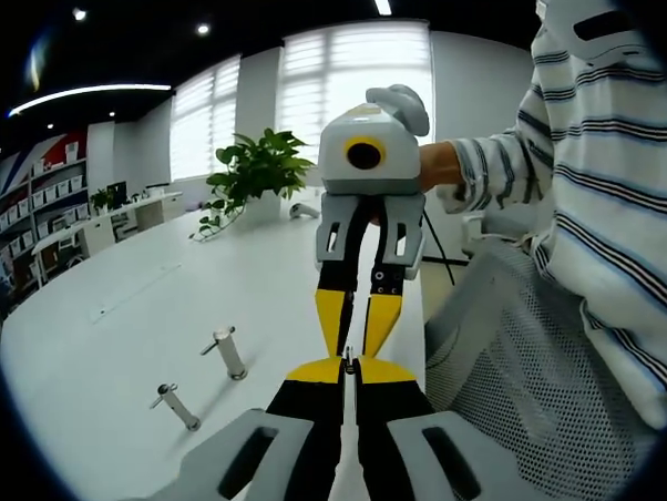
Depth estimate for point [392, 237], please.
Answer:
162 mm
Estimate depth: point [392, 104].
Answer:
142 mm
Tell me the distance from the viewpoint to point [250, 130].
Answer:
2538 mm
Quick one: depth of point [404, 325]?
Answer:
323 mm
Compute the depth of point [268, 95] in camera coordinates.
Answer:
2327 mm
